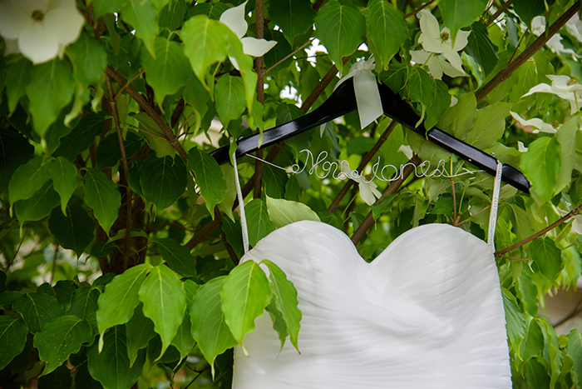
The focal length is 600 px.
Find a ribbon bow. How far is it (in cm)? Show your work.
Position in the image: (364, 91)
Endpoints: (362, 59), (367, 125)
Apparent size = √((367 - 362)² + (125 - 59)²) = 66 px
Physical size ≈ 9.0 cm
Distance = focal length × physical size / apparent size = 600 × 9.0 / 66 = 81.8 cm
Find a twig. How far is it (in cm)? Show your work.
Position in the image: (123, 163)
Endpoints: (106, 73), (128, 260)
Apparent size = √((128 - 106)² + (260 - 73)²) = 188 px
Physical size ≈ 27.6 cm
Distance = focal length × physical size / apparent size = 600 × 27.6 / 188 = 88.1 cm
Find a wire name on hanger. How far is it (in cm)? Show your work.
Position in the image: (347, 172)
Endpoints: (249, 155), (481, 170)
Apparent size = √((481 - 249)² + (170 - 155)²) = 232 px
Physical size ≈ 34.8 cm
Distance = focal length × physical size / apparent size = 600 × 34.8 / 232 = 90.0 cm
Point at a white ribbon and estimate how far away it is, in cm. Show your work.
Position in the image: (241, 206)
Endpoints: (231, 141), (247, 251)
Apparent size = √((247 - 231)² + (251 - 141)²) = 111 px
Physical size ≈ 15.1 cm
Distance = focal length × physical size / apparent size = 600 × 15.1 / 111 = 81.6 cm
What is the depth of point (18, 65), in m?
0.593
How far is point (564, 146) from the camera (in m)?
0.717
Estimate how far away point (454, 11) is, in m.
0.652
